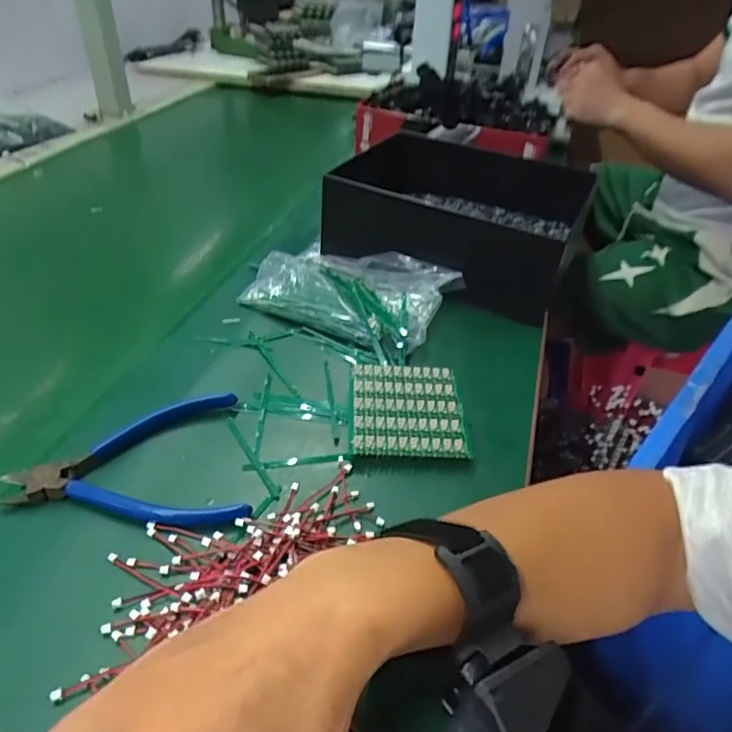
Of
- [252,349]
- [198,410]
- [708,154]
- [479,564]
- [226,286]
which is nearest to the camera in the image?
[479,564]

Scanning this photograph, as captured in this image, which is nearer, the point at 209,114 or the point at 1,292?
the point at 1,292

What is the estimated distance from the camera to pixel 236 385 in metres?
0.427

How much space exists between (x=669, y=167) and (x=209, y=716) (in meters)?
1.027

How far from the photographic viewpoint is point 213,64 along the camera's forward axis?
4.917ft

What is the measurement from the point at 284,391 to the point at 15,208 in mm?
726

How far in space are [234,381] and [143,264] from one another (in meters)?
0.811

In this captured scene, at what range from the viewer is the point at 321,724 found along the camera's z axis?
196 mm

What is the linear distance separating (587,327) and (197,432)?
805 mm

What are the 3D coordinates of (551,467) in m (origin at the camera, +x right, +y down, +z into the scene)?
(0.216, 0.118, 0.664)

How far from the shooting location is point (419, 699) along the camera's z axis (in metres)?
0.259

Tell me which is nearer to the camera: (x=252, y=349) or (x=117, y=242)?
(x=252, y=349)

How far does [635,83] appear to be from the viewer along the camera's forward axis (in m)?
1.069

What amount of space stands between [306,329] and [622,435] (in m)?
0.430

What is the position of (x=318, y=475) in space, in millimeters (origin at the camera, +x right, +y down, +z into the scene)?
(-31, 71, 372)

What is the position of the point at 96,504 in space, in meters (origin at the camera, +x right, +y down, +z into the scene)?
(-0.160, 0.082, 0.338)

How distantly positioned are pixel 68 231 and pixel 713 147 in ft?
3.480

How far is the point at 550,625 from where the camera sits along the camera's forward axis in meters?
0.268

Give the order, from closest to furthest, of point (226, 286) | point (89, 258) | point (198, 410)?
point (198, 410), point (226, 286), point (89, 258)

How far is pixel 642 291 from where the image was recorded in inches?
38.71

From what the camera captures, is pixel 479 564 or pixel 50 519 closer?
pixel 479 564

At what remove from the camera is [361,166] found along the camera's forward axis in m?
0.669

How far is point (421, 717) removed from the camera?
25.6 cm
